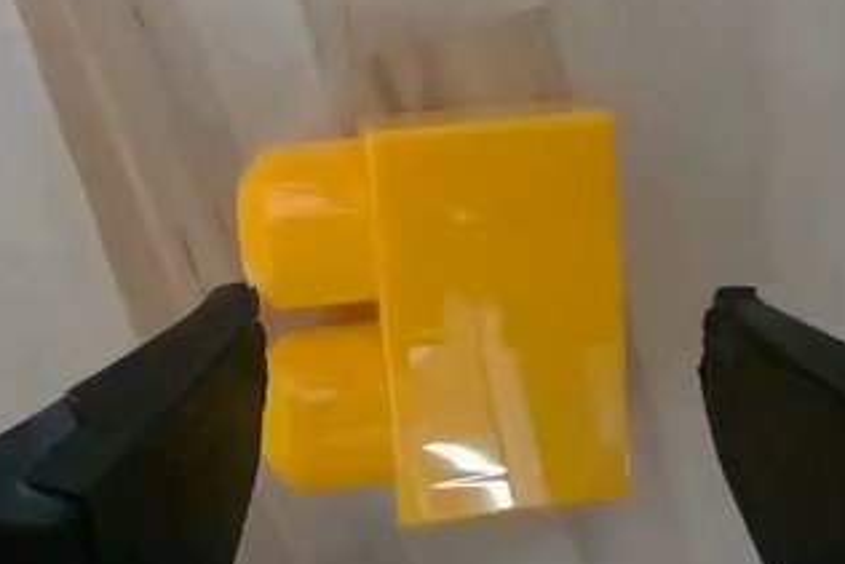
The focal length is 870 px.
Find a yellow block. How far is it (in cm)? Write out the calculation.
Pixel: (439, 217)
Edge pixels: (423, 121), (450, 518)
Size in the image = √((450 − 423)² + (518 − 121)²) = 398 px
True size ≈ 6.2 cm
Distance from the camera = focal length × true size ÷ size in the image = 870 × 6.2 ÷ 398 = 13.6 cm
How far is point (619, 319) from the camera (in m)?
0.13
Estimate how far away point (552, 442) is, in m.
0.14
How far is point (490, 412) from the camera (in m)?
0.13
